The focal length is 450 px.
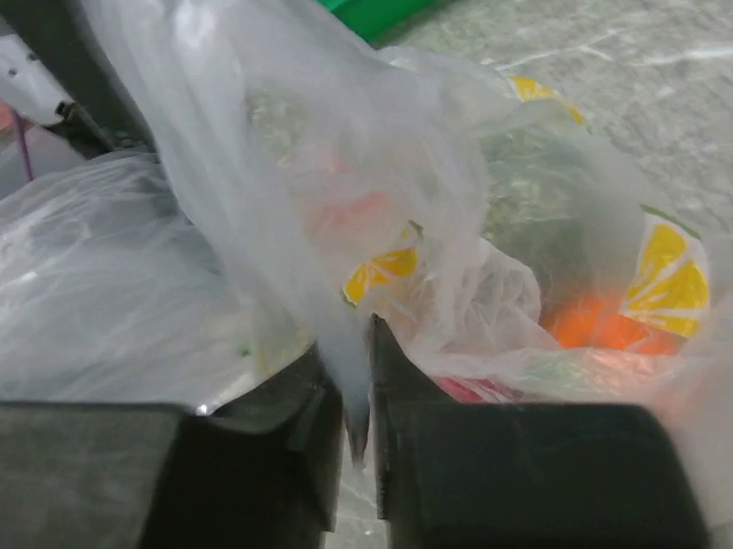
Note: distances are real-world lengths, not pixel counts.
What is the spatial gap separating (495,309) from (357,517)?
0.209 meters

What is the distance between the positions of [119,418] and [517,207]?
24.0 centimetres

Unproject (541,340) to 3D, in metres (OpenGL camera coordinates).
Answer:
(0.076, -0.031, -0.207)

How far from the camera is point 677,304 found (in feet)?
0.645

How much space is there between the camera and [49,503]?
3.0cm

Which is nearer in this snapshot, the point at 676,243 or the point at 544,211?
the point at 676,243

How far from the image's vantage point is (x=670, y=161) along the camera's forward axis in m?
0.300

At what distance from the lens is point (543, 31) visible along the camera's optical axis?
37.5cm

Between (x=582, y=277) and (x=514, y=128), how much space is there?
0.297 ft

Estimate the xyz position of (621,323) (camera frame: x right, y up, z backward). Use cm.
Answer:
(11.7, -2.4, -21.3)

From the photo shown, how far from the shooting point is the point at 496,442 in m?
0.032

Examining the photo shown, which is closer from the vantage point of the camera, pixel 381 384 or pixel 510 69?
pixel 381 384

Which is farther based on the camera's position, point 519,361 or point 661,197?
point 661,197

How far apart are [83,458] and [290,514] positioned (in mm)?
42

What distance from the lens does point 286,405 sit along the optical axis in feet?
0.259

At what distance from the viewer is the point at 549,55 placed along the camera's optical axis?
0.366m

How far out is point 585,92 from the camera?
1.123ft
